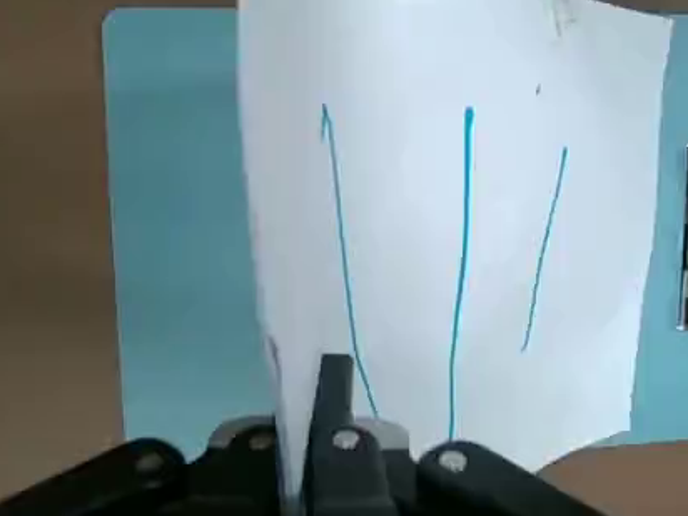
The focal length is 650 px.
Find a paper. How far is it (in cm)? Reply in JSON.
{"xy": [450, 112], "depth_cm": 24.1}
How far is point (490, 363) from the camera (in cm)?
27.3
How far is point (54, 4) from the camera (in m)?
0.28
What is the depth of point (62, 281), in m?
0.29
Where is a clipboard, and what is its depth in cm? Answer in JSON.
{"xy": [191, 346], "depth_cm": 30.4}
